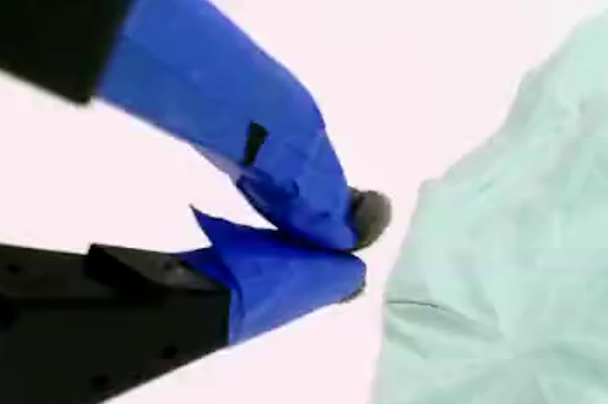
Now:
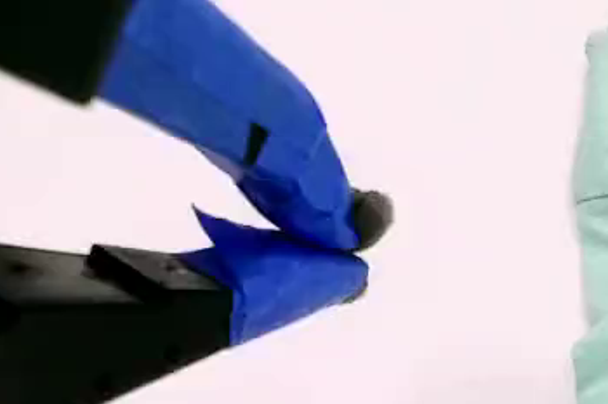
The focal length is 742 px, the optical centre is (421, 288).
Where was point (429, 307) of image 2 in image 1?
[255, 372]
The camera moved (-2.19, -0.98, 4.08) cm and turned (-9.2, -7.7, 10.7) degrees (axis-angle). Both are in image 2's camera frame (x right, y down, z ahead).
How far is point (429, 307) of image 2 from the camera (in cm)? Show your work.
Match in image 1: (255, 372)
Lens distortion: too large to triangulate
Estimated depth ≈ 22.6 cm
